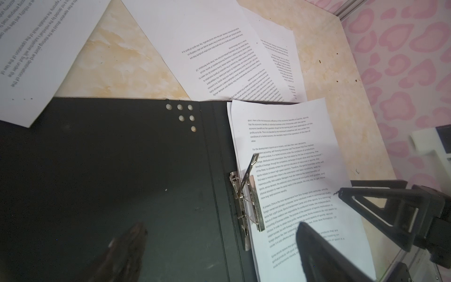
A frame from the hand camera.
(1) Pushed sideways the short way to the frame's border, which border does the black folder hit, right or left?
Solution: left
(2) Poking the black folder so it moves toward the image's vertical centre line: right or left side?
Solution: left
